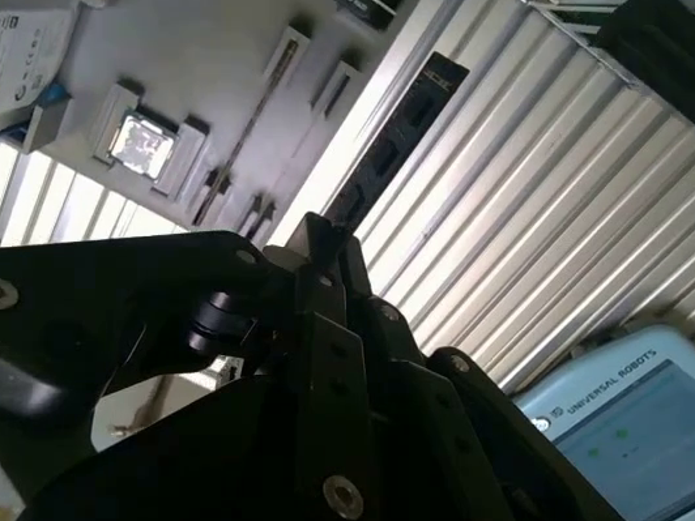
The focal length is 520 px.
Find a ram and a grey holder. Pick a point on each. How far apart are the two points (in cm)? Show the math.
Ram: pixel (403, 131), depth ≈ 13.9 cm
Grey holder: pixel (182, 158), depth ≈ 33.9 cm
Gap across the image ≈ 11.2 cm
Depth gap = 33.9 − 13.9 = 20.0 cm
Distance = √(gap across the image² + depth gap²) = √(11.2² + 20.0²) = 22.9 cm
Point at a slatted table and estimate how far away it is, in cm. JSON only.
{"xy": [566, 176], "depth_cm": 35.4}
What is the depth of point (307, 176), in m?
0.35
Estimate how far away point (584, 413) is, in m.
0.41
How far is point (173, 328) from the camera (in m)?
0.10
